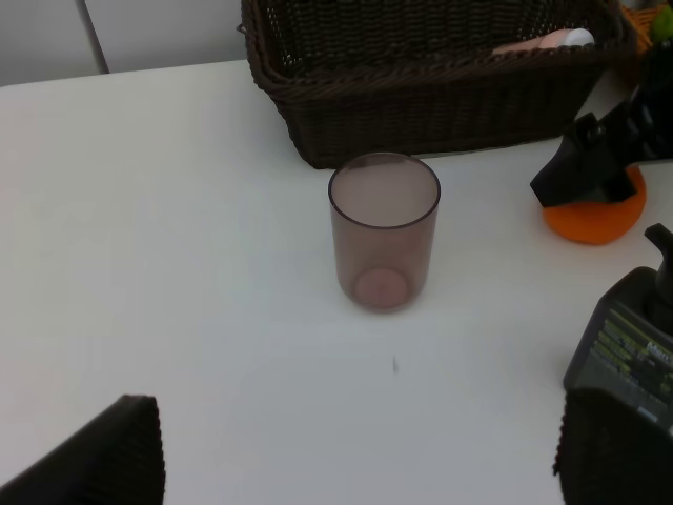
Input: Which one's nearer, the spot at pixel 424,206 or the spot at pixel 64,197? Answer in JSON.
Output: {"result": "spot at pixel 424,206"}
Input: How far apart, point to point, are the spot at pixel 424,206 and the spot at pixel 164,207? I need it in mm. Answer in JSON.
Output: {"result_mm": 236}
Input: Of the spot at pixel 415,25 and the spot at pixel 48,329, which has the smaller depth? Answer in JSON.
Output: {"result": "spot at pixel 48,329"}
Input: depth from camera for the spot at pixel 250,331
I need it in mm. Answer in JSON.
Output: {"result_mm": 451}
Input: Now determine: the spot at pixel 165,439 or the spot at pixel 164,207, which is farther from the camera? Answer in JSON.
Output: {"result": "spot at pixel 164,207"}
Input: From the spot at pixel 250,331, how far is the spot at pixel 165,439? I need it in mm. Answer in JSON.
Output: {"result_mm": 91}
